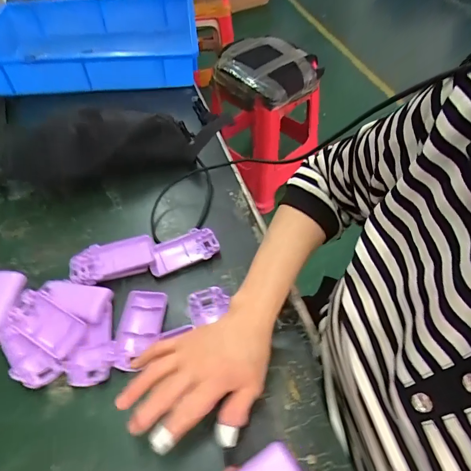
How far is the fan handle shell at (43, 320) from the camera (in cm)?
40.9
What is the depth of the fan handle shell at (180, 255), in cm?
47.9
